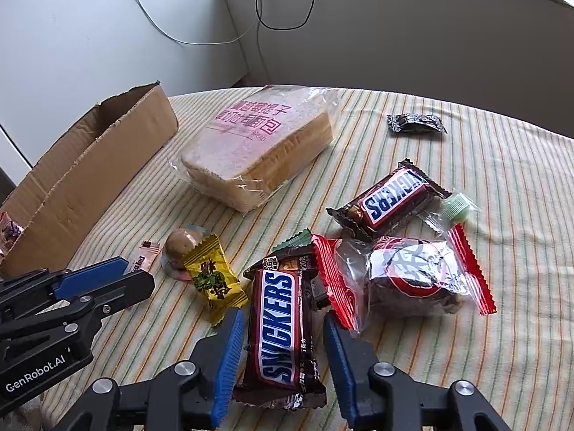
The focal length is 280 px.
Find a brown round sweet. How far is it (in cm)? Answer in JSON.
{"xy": [182, 239], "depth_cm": 16.7}
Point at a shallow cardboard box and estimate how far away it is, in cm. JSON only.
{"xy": [87, 167], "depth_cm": 19.8}
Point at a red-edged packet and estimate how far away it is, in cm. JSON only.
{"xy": [390, 277], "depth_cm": 10.9}
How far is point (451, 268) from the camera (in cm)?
11.1
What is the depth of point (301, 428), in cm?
10.6
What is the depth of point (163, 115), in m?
0.265
